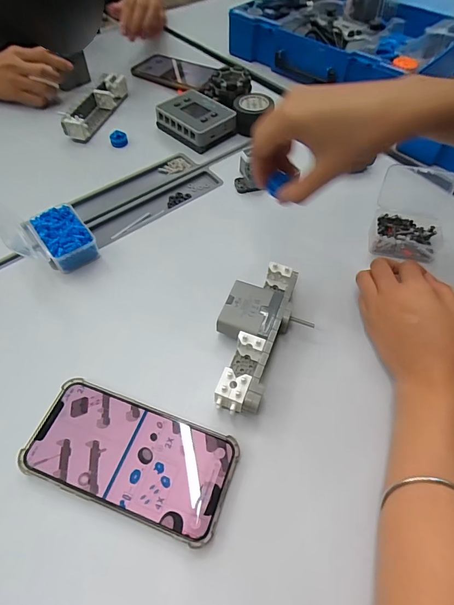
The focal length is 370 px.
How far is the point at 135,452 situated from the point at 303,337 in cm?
18.9

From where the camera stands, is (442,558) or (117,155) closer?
(442,558)

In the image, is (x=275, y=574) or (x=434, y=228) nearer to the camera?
(x=275, y=574)

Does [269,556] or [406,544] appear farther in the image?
[269,556]

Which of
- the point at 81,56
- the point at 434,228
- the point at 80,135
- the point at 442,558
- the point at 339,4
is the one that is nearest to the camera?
the point at 442,558

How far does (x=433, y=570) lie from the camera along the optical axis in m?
0.229

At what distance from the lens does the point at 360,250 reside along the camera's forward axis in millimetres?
432

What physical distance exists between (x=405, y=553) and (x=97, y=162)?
1.894ft

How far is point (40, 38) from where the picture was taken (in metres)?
0.884

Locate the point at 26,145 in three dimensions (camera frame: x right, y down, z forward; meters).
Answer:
(-0.299, -0.235, 0.547)

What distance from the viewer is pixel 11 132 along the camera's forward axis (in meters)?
0.547

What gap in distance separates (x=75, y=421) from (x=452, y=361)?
0.316m

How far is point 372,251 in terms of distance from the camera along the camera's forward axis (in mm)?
426

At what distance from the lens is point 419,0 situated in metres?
0.697

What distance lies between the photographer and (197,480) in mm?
287

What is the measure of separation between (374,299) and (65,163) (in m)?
0.483

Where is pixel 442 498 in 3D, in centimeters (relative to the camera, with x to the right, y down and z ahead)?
(14.6, 13.3, 24.8)

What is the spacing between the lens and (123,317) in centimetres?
39.9

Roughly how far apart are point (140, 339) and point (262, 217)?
0.688 feet

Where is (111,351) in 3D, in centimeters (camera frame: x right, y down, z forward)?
(-11.9, 5.1, 38.0)

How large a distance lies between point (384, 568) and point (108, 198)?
46.9cm

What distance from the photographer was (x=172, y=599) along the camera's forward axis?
0.853 ft

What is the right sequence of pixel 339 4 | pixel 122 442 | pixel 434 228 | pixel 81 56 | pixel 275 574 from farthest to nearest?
1. pixel 339 4
2. pixel 81 56
3. pixel 434 228
4. pixel 122 442
5. pixel 275 574
